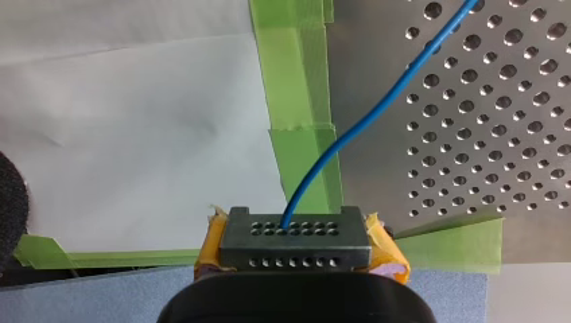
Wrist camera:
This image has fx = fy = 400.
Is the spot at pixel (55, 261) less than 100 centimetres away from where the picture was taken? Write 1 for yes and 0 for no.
1
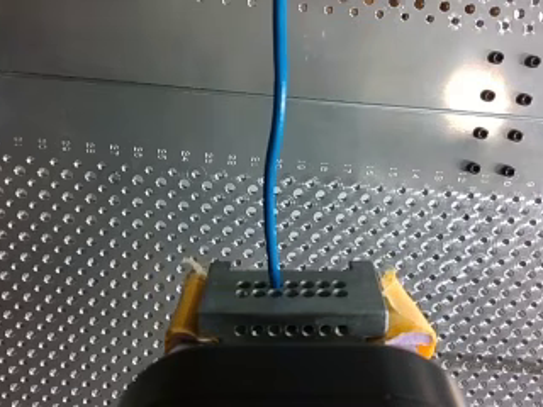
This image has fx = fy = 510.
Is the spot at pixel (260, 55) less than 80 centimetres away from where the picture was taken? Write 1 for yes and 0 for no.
1
